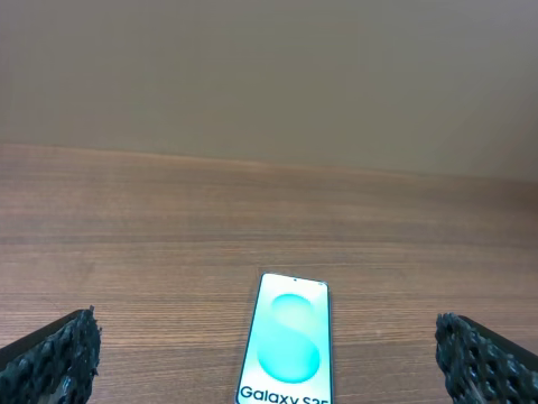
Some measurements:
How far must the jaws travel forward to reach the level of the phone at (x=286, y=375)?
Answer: Roughly 12.0 cm.
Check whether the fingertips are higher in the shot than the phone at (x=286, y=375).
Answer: Yes.
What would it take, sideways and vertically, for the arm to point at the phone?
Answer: 0.9 cm to the right; 16.8 cm down.
